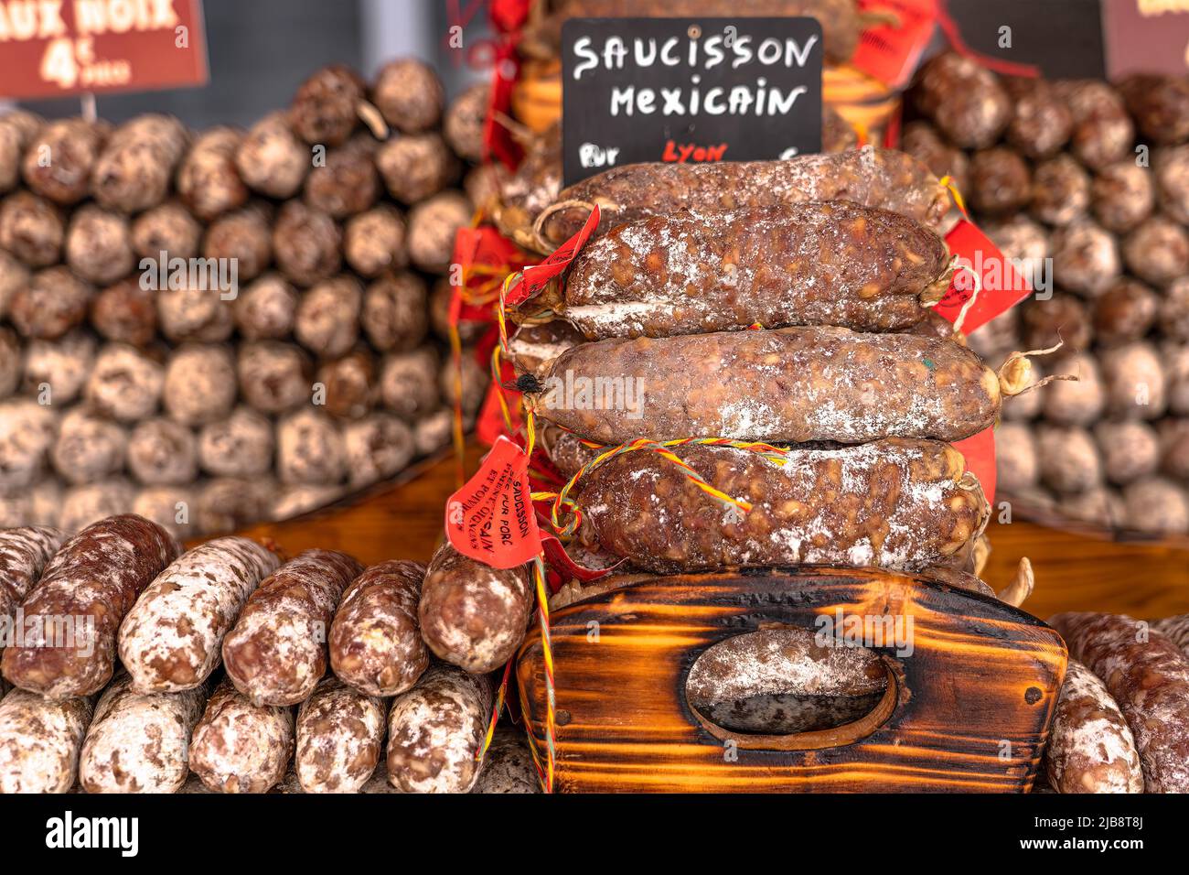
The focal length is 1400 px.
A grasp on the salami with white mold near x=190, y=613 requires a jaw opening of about 0.040 meters.
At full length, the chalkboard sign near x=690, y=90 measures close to 0.137 meters.
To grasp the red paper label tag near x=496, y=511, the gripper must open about 0.039 meters.
